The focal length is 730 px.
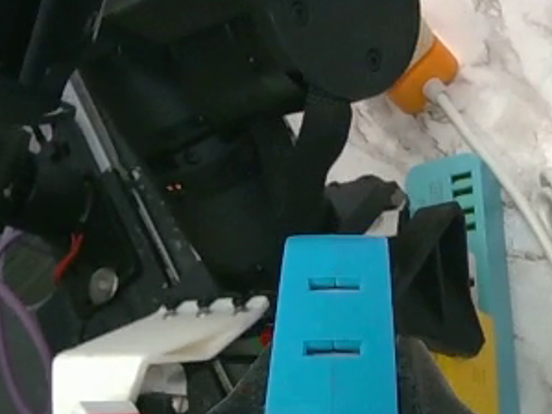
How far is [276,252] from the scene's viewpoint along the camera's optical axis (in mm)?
265

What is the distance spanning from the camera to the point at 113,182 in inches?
24.88

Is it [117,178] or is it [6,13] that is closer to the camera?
[6,13]

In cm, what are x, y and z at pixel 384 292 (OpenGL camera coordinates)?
(1.5, -1.2, -10.1)

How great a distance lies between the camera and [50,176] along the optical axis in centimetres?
60.2

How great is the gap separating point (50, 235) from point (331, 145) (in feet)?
1.335

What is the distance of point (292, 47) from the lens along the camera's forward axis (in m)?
0.183

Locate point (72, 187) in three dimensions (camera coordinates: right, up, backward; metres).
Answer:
(-0.161, 0.014, -0.616)

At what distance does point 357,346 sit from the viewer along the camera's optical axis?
0.308ft

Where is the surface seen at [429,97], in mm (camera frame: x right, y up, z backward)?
(100, 71, -468)

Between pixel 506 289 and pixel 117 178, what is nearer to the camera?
pixel 506 289

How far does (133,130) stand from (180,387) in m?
0.086

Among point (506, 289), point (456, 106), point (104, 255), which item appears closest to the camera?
point (506, 289)

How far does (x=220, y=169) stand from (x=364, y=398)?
0.173 meters

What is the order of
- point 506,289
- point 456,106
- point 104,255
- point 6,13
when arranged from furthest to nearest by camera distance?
1. point 104,255
2. point 456,106
3. point 506,289
4. point 6,13

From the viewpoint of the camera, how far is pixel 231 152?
0.252 meters

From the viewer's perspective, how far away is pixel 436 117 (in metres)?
0.471

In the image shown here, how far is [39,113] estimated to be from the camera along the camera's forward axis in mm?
231

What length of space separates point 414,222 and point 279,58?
131 mm

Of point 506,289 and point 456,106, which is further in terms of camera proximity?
point 456,106

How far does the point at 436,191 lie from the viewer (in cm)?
41.8

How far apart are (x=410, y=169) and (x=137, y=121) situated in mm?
224

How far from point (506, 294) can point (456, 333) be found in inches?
3.85
